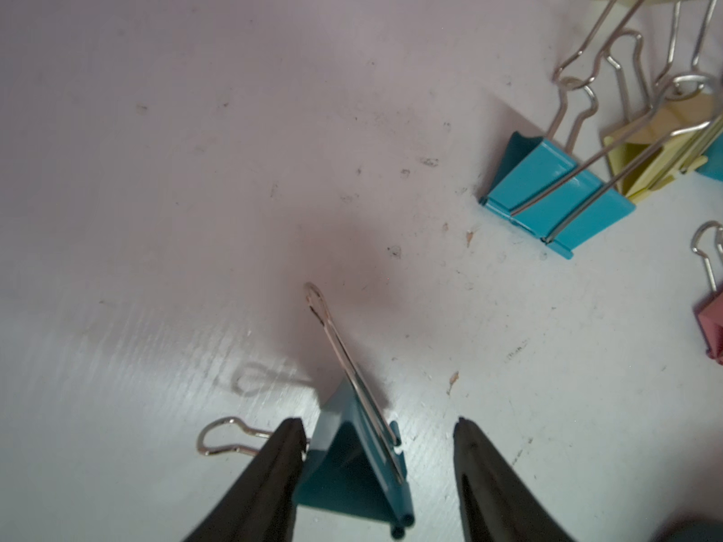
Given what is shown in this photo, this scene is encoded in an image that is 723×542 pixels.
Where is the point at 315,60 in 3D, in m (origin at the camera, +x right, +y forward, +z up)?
(-0.017, 0.114, 0.074)

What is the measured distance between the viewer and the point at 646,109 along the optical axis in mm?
138

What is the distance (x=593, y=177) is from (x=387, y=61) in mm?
90

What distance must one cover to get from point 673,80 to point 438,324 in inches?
6.25

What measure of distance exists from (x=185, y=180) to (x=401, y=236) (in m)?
0.084

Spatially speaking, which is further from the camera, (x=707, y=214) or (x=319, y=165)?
(x=707, y=214)

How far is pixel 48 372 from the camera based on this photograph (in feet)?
0.375

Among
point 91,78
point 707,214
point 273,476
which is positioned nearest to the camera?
point 273,476

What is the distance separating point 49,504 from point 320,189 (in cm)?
15.1

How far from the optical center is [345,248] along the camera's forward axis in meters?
0.125

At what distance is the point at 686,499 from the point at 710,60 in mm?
235

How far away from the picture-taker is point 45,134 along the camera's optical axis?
0.343 feet

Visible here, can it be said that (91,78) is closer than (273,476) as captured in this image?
No

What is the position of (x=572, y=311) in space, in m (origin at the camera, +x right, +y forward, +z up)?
(0.106, 0.147, -0.019)

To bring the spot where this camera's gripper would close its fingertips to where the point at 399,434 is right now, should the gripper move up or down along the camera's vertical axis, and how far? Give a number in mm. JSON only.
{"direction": "down", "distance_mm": 21}

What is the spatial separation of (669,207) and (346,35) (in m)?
0.177

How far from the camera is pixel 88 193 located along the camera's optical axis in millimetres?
109

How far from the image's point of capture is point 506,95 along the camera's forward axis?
0.128 meters

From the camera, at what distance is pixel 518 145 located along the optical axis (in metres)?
0.121

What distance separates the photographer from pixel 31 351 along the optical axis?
0.369 feet

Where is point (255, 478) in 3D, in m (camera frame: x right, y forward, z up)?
(-0.024, 0.072, -0.045)

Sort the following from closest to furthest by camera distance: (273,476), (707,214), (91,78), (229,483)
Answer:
1. (273,476)
2. (91,78)
3. (229,483)
4. (707,214)

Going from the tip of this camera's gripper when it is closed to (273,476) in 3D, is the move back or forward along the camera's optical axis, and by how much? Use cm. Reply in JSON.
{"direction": "back", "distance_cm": 2.0}

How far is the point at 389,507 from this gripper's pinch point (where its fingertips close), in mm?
17

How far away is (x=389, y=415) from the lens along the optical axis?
0.138m

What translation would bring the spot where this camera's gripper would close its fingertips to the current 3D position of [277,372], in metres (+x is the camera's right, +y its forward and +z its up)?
(-0.039, 0.031, 0.010)

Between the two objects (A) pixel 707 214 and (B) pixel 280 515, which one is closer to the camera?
(B) pixel 280 515
